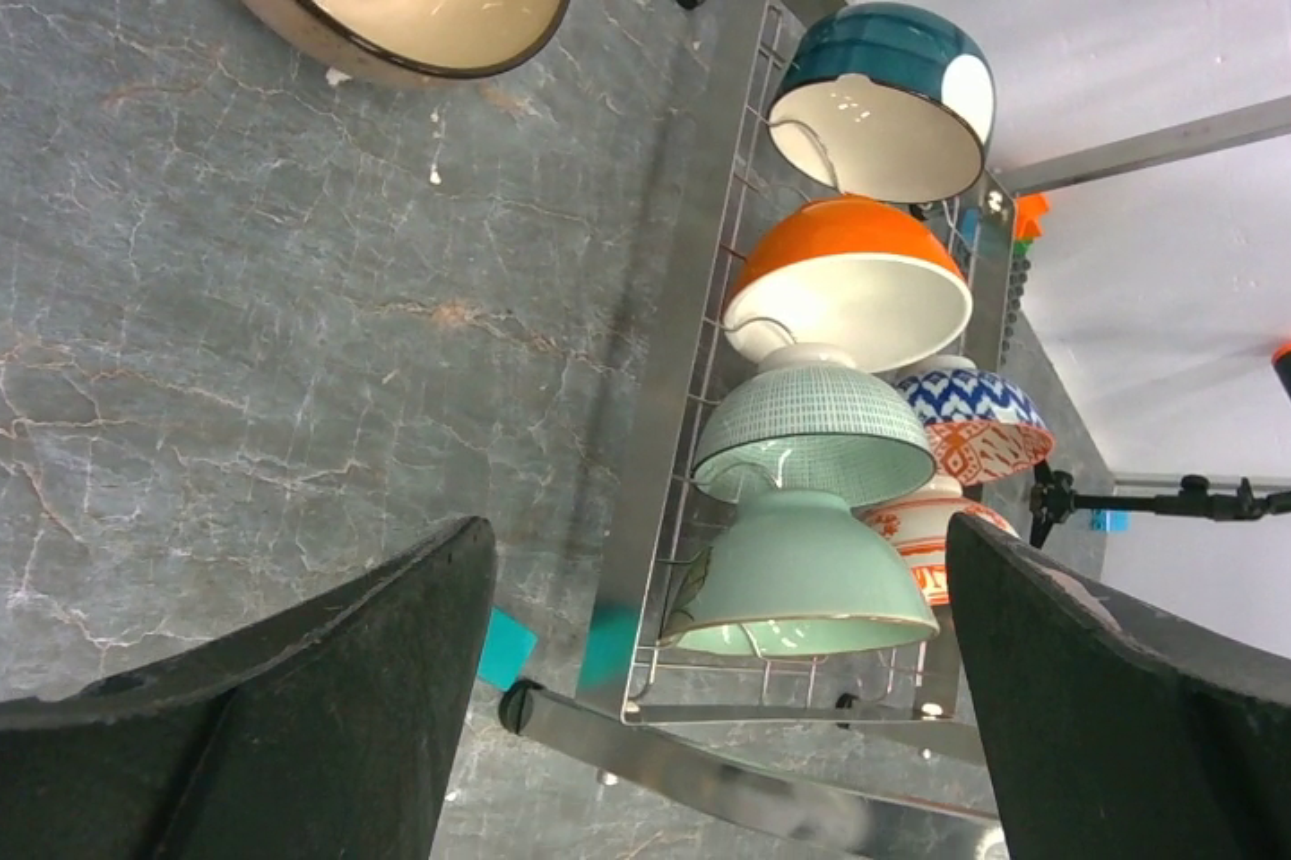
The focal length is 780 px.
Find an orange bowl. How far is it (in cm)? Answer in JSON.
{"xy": [870, 309], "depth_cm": 39.5}
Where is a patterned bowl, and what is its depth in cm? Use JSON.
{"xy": [987, 430], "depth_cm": 41.1}
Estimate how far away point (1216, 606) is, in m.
0.881
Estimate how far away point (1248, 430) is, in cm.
83.7
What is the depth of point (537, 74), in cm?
35.2
